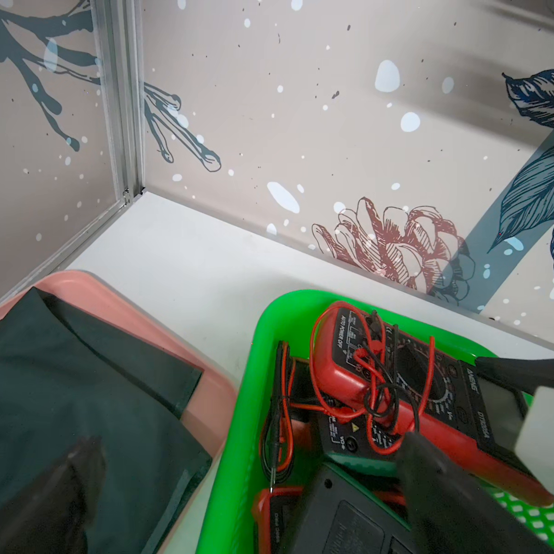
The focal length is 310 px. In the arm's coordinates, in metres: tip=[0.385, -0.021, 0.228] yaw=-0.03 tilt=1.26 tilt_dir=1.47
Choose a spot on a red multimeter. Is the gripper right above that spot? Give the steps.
Red multimeter: at (474, 416)
Going straight down, the gripper lands at: (208, 519)
Offset right in the image ~ 0.192 m
Offset up in the image ~ 0.061 m
Image right, in the arm's axes = (cos(yaw), sin(yaw)) = (cos(-0.03), sin(-0.03)) = (1.000, -0.030)
Image up, in the arm's axes = (-sin(yaw), cos(yaw)) = (0.030, 1.000)
Move = offset right * image right + offset up * image up = 0.192 * (1.000, -0.030) + 0.061 * (0.030, 1.000) = (0.194, 0.055) m
Goal = tip + move = (0.385, -0.021) + (0.194, 0.055) = (0.579, 0.034) m
Length of the move = sqrt(0.194**2 + 0.055**2) = 0.202 m
Lined up (within 0.02 m)? 0.202 >= 0.02, so no
